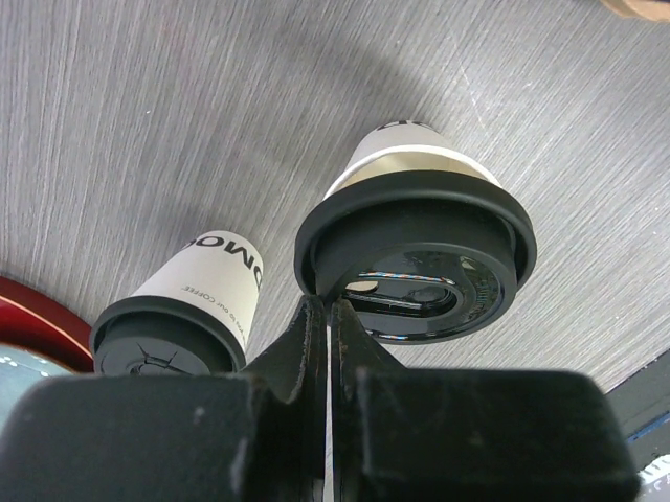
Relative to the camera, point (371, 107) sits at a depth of 259 millimetres.
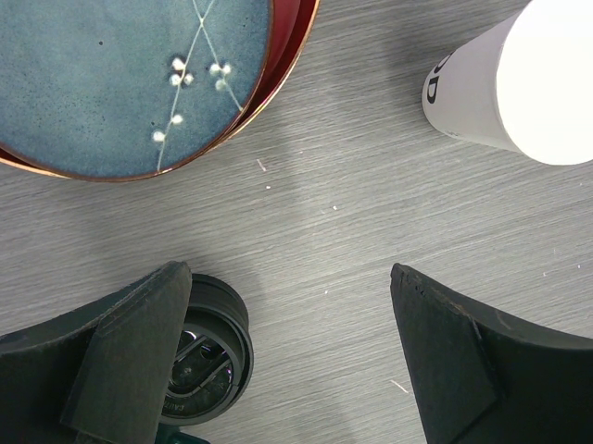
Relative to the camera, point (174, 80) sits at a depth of 241 millimetres.
